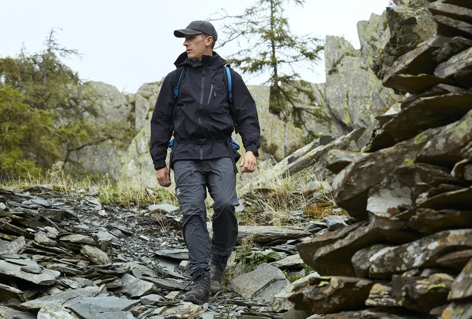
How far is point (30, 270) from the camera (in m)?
4.988
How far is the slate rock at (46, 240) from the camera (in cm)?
611.7
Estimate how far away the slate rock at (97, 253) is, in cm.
608.6
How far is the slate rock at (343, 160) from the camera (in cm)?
323.2
